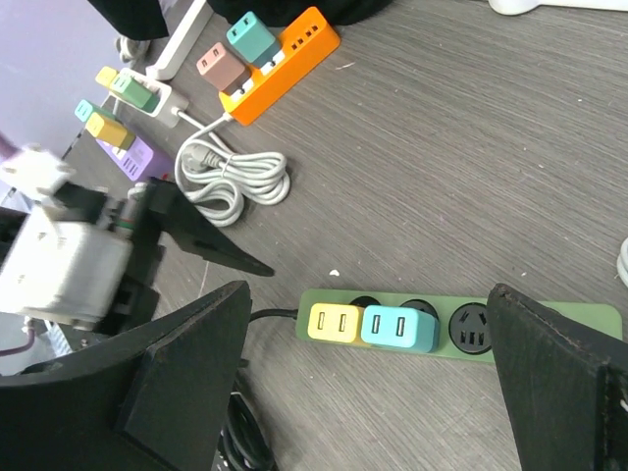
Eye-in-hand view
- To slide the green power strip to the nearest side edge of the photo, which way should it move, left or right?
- right
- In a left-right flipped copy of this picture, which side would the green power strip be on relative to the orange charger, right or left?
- left
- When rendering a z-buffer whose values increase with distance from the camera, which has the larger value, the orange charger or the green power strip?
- the orange charger
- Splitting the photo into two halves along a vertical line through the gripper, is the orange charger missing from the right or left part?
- right
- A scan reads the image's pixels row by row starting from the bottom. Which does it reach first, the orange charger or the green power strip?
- the green power strip
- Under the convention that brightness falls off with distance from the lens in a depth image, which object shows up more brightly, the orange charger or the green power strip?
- the green power strip
